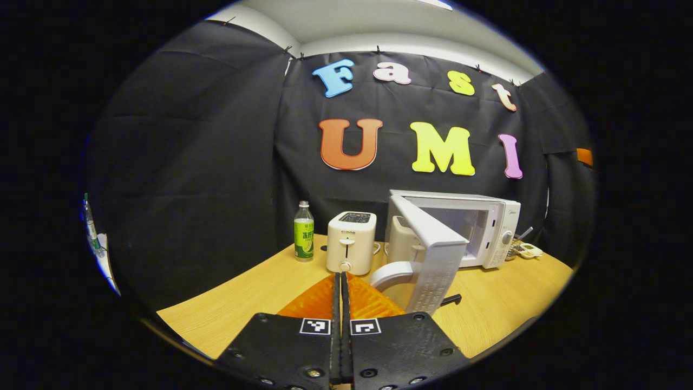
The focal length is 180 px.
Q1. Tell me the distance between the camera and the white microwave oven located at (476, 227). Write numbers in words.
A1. Forty-two centimetres

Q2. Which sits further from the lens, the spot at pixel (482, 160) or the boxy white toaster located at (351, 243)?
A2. The spot at pixel (482, 160)

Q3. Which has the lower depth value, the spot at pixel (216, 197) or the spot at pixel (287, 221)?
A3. The spot at pixel (216, 197)

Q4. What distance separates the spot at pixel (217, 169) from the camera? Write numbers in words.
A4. Fifty-seven centimetres

